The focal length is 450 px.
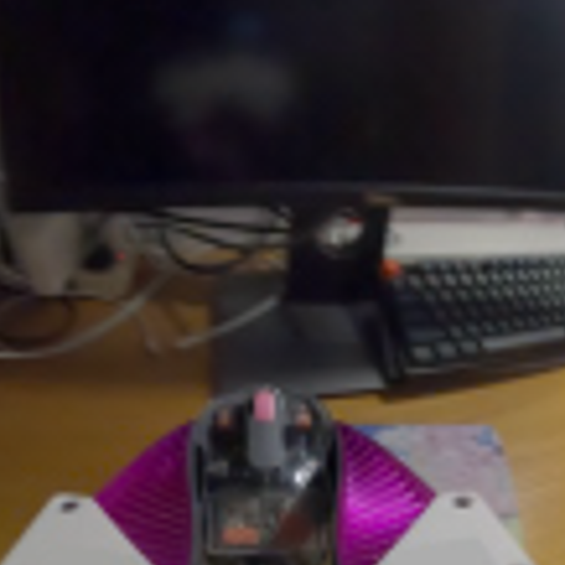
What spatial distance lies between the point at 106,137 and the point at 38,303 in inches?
11.63

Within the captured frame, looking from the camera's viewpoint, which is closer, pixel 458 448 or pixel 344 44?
pixel 344 44

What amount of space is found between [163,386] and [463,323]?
0.291 metres

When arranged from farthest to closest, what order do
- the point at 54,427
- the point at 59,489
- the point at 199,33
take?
the point at 54,427 → the point at 59,489 → the point at 199,33

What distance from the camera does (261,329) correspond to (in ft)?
1.507

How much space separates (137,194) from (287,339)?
0.222 metres

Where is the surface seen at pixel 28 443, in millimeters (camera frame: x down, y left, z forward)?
(143, 218, 331)

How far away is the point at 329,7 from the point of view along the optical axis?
0.246m

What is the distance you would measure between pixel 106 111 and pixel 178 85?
0.165ft

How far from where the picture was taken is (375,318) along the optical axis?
1.568 ft

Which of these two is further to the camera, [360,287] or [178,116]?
[360,287]

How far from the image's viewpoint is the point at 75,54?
0.781 feet

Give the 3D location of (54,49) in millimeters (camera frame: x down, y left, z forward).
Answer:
(-147, 145, 234)

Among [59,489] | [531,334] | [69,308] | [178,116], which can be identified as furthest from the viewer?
[69,308]

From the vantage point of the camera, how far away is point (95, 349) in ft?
1.423

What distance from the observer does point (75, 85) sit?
0.818 feet

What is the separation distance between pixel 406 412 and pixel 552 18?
1.189 feet

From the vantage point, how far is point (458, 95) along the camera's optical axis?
0.288 m

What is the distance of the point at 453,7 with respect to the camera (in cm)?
25.2

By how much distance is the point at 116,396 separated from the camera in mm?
388

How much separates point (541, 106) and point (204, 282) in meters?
0.409

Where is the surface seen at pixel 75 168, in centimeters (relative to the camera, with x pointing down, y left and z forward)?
(-7.6, 14.0, 27.7)

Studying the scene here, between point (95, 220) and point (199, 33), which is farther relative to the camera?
point (95, 220)
